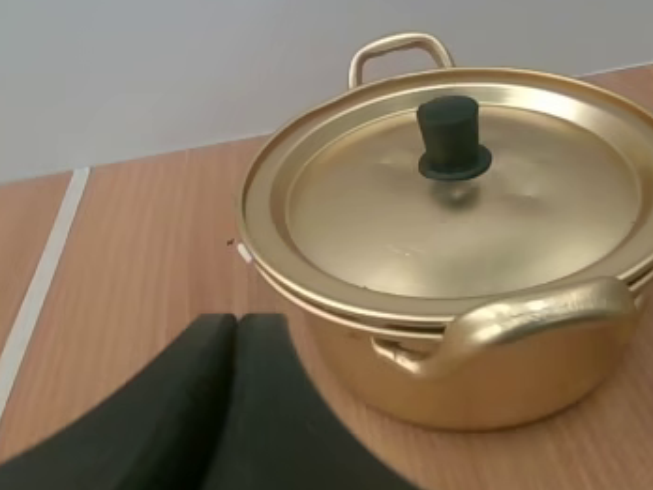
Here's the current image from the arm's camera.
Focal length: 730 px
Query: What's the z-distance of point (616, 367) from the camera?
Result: Point (616, 367) sits 28.0 cm from the camera.
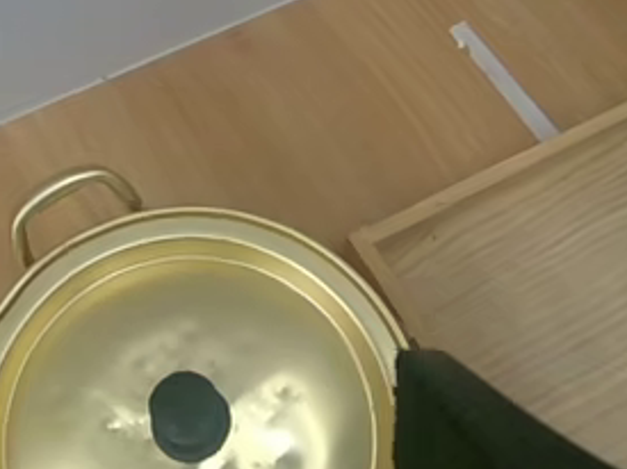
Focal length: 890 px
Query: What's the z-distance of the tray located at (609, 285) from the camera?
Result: The tray located at (609, 285) sits 42.7 cm from the camera.
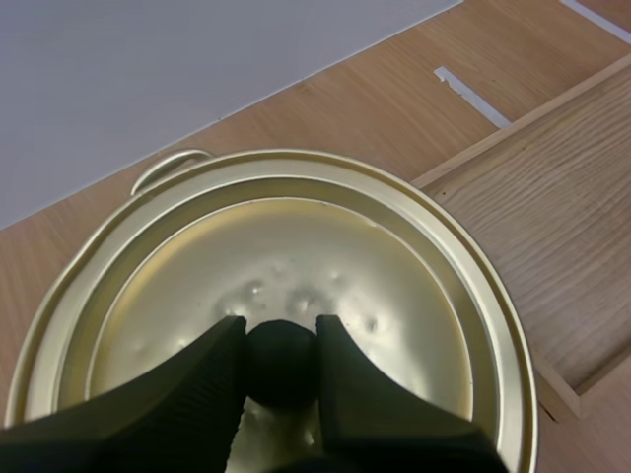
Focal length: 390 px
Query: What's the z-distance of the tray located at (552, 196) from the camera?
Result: The tray located at (552, 196) sits 26.7 cm from the camera.
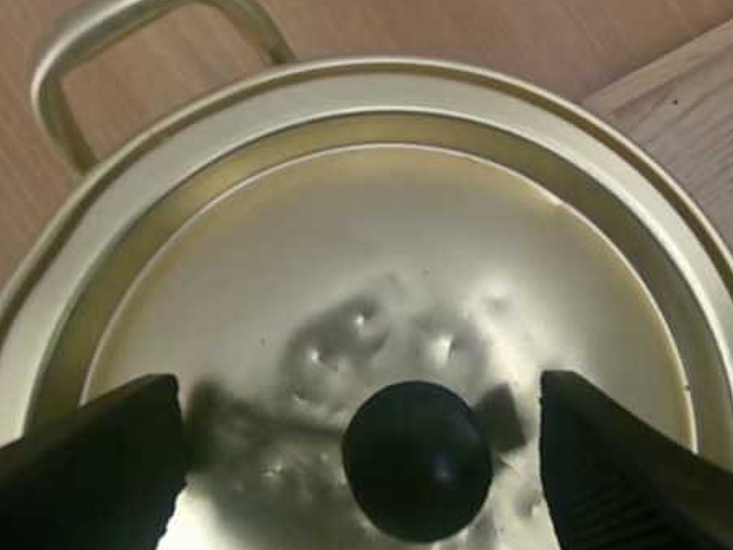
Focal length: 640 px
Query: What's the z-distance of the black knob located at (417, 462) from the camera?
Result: The black knob located at (417, 462) sits 10.5 cm from the camera.
